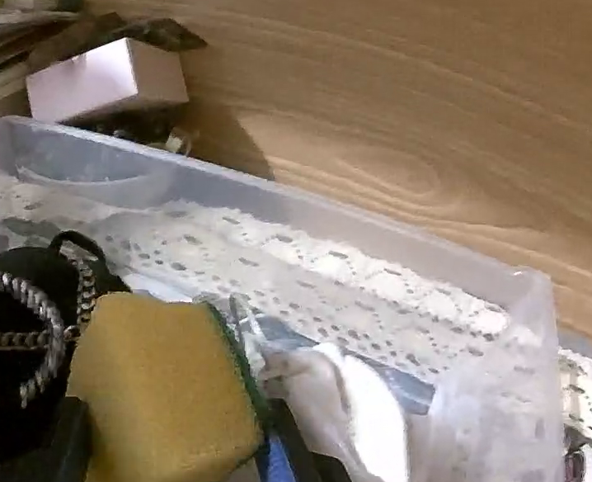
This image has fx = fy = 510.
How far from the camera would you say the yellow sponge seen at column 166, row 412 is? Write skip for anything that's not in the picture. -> 9 centimeters.
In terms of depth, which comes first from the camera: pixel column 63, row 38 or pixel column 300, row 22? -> Pixel column 63, row 38.
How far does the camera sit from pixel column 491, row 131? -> 28 centimeters.
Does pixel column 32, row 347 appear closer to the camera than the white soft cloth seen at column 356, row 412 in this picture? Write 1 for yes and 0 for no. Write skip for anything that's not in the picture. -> 0
